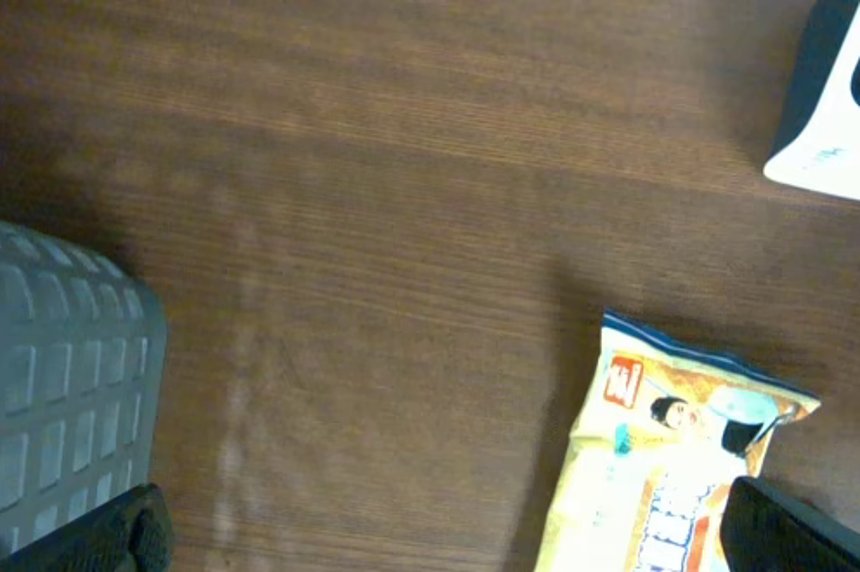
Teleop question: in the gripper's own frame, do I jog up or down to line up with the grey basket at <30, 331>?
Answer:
down
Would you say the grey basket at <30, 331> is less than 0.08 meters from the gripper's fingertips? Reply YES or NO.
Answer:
NO
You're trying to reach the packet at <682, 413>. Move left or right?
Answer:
right
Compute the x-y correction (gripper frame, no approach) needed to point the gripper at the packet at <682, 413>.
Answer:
right 0.127 meters / down 0.113 meters
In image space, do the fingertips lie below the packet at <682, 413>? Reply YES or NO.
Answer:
YES
